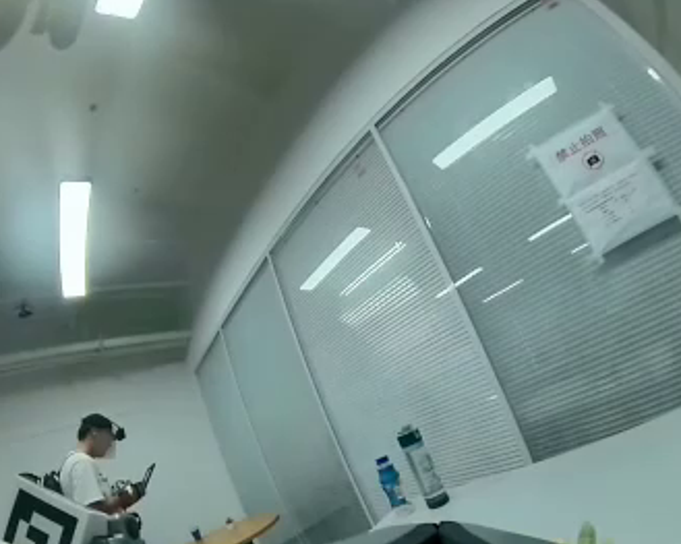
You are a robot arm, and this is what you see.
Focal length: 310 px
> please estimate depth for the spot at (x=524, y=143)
approximately 107.5 centimetres
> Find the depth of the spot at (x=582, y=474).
approximately 42.8 centimetres
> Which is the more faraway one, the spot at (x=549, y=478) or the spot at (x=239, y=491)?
the spot at (x=239, y=491)
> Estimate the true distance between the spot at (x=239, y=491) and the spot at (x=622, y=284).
approximately 390.4 centimetres
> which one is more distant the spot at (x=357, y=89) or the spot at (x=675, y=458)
the spot at (x=357, y=89)
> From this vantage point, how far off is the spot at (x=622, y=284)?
approximately 75.2 centimetres
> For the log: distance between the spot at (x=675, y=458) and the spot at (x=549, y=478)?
approximately 30.6 centimetres
